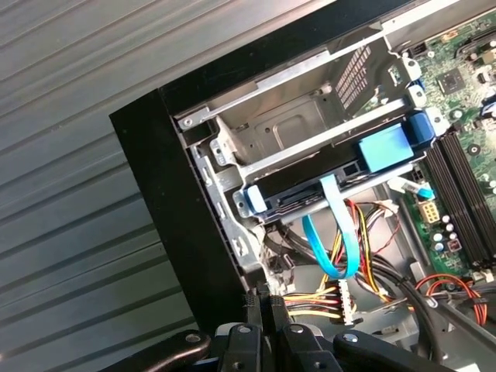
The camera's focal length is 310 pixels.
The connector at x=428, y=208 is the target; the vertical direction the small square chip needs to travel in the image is down.
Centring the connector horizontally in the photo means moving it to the left.
